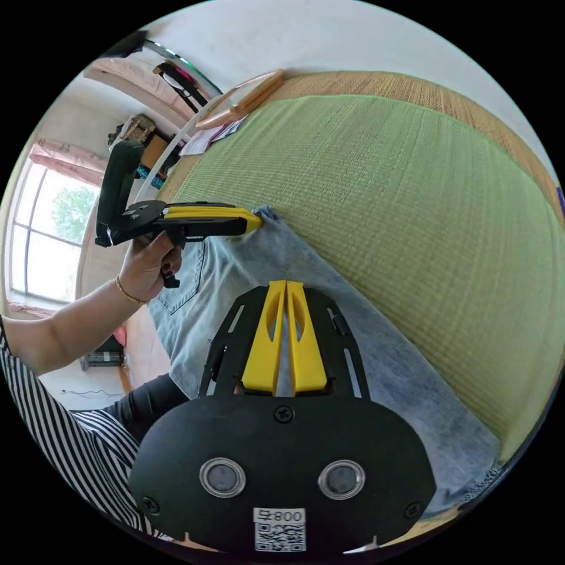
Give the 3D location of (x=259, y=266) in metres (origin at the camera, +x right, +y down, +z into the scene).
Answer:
(-0.048, -0.039, 0.309)

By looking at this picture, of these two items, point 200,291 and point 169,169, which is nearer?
point 200,291

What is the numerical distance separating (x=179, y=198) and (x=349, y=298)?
78.6cm

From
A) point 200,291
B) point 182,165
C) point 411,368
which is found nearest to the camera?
point 411,368

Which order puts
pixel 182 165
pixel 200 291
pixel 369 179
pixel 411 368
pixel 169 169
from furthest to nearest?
1. pixel 169 169
2. pixel 182 165
3. pixel 200 291
4. pixel 369 179
5. pixel 411 368

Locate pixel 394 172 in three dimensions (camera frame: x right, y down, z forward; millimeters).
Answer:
(208, -219, 229)

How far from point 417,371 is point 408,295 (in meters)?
0.113

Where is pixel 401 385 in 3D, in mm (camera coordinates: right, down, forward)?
(168, 142, 181)

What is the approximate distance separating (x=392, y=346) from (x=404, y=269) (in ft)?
0.372

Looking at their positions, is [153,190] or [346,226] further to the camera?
[153,190]

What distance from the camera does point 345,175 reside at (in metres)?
0.276

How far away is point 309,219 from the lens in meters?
0.298

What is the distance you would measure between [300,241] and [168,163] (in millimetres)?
3254

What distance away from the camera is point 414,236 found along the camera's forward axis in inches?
8.18

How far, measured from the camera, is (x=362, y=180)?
0.258 meters

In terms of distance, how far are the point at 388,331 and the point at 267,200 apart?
356 mm

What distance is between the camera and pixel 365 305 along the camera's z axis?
22.5cm

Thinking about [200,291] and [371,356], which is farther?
[200,291]

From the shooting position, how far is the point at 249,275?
1.019 ft

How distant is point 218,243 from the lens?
353 mm

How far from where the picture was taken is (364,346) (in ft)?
0.709

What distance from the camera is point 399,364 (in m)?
0.189

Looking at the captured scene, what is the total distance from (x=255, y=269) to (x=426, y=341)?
1.025 feet
